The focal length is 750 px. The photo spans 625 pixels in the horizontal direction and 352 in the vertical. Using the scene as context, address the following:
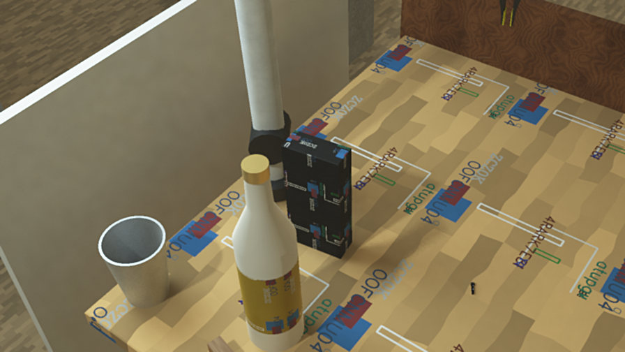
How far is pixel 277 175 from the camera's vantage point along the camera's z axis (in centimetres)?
116.0

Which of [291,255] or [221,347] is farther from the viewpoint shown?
[221,347]

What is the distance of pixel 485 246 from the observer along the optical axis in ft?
3.595

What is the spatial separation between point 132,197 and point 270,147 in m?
0.301

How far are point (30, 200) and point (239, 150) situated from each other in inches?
18.80

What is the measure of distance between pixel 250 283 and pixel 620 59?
76.0cm

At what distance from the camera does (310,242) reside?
43.33 inches

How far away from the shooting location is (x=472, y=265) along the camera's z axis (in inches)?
42.18

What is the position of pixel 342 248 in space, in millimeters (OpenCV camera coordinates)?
(43, 105, 1080)

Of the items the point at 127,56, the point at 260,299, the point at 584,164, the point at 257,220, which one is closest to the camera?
the point at 257,220

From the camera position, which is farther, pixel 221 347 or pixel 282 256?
pixel 221 347

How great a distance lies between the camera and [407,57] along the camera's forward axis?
145.2cm

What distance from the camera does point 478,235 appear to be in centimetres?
111.3

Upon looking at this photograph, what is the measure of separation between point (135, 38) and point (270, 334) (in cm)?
49.3

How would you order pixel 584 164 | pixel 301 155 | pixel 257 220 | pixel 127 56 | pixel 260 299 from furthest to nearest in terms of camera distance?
pixel 584 164 > pixel 127 56 > pixel 301 155 > pixel 260 299 > pixel 257 220

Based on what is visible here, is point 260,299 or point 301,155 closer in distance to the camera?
point 260,299

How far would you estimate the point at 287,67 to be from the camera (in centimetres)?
149.0

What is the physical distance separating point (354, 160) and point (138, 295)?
1.395 feet

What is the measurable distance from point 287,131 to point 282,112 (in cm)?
3.5

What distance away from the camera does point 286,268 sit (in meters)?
0.877

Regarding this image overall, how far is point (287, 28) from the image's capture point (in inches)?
56.58

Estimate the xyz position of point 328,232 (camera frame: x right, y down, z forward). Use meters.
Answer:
(0.023, 0.081, 1.063)

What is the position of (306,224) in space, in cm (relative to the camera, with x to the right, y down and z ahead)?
(-0.9, 7.0, 107.6)
